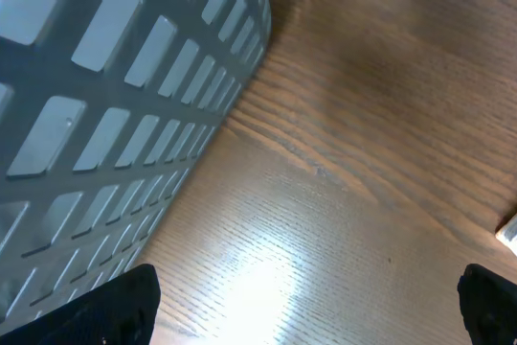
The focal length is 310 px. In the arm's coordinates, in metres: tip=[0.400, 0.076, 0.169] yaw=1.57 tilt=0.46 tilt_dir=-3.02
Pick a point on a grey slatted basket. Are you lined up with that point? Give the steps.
Grey slatted basket: at (125, 72)
Where the gripper would land: (317, 211)
Offset right in the picture ≈ -0.069 m
Offset up in the picture ≈ 0.071 m
Picture right, in the arm's axes = (cos(yaw), sin(yaw)) = (cos(1.57), sin(1.57)) = (0.001, 1.000)
Picture up, in the arm's axes = (-sin(yaw), cos(yaw)) = (-1.000, 0.001)
Move = offset right × picture right + offset up × picture up = -0.069 × (0.001, 1.000) + 0.071 × (-1.000, 0.001) = (-0.071, -0.069) m
Target = tip + move = (0.400, 0.076) + (-0.071, -0.069) = (0.329, 0.007) m
Length of the move = √((-0.071)² + (-0.069)²) = 0.099 m
Lined up (within 0.02 m)? 0.099 ≥ 0.02, so no
